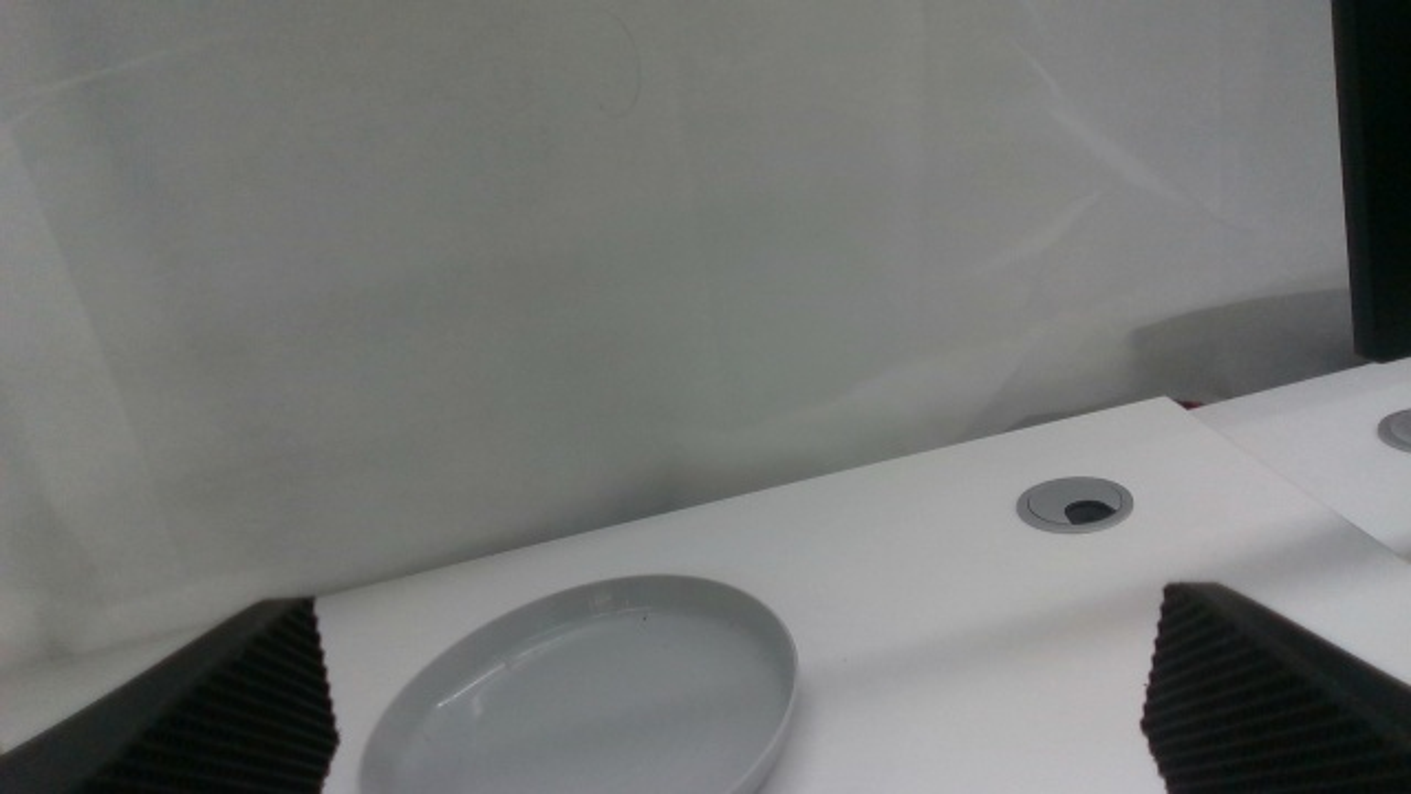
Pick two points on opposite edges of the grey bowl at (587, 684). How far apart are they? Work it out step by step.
Physical span: about 18.1 cm
Edges: (408, 684), (794, 684)
Apparent span = 794 - 408 = 386 px
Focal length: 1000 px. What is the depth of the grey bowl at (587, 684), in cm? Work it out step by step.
Depth = focal length * physical span / apparent span = 1000 * 18.1 / 386 = 46.9 cm
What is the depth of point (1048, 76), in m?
0.592
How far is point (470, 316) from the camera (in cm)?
57.6
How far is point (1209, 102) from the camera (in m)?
0.620
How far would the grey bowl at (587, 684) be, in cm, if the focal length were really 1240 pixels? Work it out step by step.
Depth = focal length * physical span / apparent span = 1240 * 18.1 / 386 = 58.1 cm
